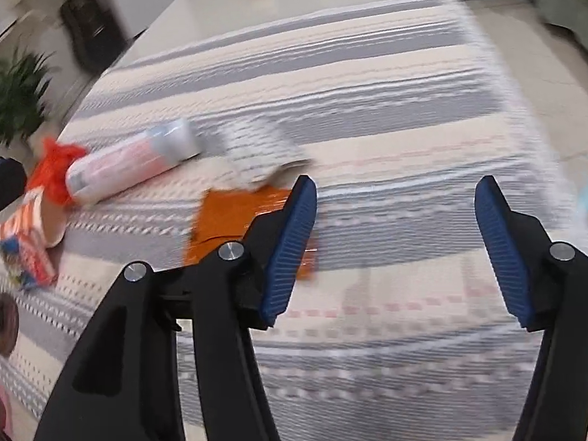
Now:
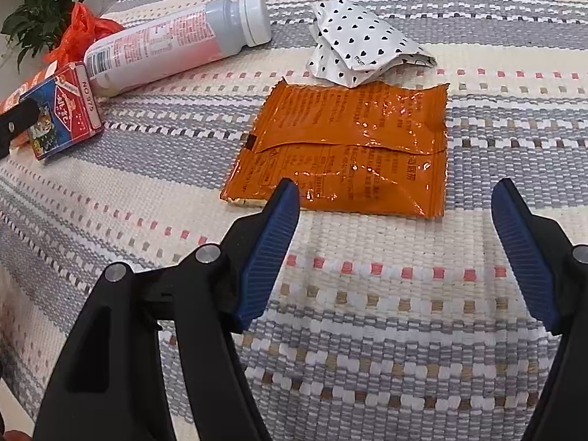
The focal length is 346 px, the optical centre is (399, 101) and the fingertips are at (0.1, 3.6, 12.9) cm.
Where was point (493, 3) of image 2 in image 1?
[369, 92]
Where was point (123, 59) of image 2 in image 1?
[97, 177]
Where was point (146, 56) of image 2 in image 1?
[114, 174]
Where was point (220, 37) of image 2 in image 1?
[164, 156]
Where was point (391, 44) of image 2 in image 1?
[274, 157]
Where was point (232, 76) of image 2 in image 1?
[177, 184]
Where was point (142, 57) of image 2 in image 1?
[111, 175]
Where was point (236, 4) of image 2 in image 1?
[171, 128]
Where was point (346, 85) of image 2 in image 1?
[249, 189]
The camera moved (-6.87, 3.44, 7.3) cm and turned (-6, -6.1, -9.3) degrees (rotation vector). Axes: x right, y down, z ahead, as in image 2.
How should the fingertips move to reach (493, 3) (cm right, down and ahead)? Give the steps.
Same point in image 1: (369, 92)
Lens distortion: too large to triangulate
Depth: about 27.2 cm
Right of the camera: about 7.9 cm
Down from the camera: about -8.2 cm
Offset = (right, down, depth) - fingertips = (7.9, -8.2, 27.2) - (0.1, 3.6, 12.9) = (7.8, -11.8, 14.3) cm
Is that point where the fingertips would close? no
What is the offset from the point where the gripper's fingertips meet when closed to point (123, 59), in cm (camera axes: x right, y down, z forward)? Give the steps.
Same point in image 1: (97, 177)
Lens distortion: too large to triangulate
Depth: about 20.2 cm
Right of the camera: about -21.3 cm
Down from the camera: about -3.3 cm
Offset = (right, down, depth) - fingertips = (-21.3, -3.3, 20.2) - (0.1, 3.6, 12.9) = (-21.4, -6.9, 7.3) cm
Is that point where the fingertips would close? no
